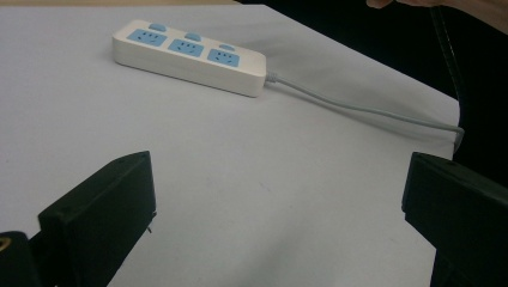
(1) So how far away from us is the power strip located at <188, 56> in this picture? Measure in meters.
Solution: 0.273 meters
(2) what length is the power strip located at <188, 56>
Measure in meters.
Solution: 0.163 meters
